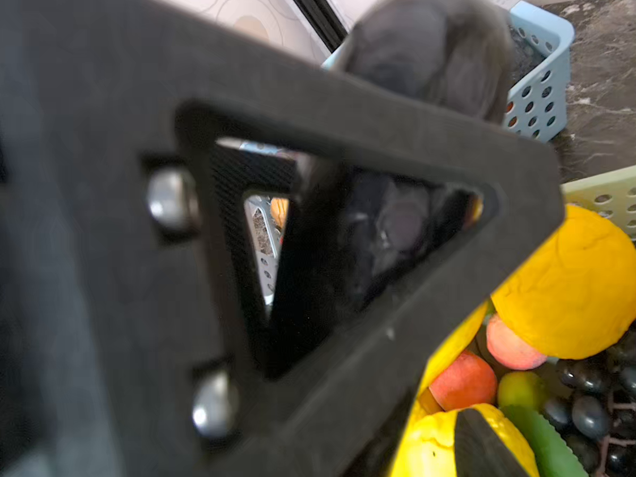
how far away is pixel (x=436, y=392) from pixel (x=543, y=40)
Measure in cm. 23.8
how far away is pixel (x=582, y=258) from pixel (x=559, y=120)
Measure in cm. 17.2
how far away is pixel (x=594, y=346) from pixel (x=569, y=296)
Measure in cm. 3.1
